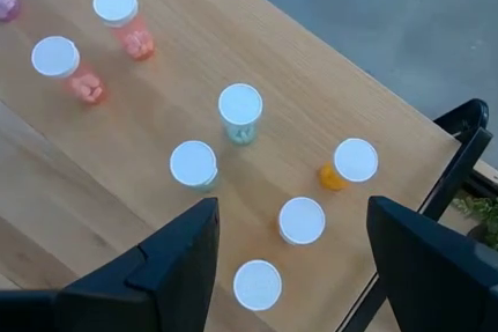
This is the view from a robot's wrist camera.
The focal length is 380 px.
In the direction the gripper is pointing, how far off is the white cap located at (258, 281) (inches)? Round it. 3
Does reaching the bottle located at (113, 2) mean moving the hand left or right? left
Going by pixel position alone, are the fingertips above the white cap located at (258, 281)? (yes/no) yes
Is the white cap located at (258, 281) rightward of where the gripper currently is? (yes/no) no
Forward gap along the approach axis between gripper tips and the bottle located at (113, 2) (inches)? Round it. 6
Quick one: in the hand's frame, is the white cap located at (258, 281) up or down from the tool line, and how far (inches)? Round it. down 3
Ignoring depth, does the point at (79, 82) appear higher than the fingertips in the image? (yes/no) yes
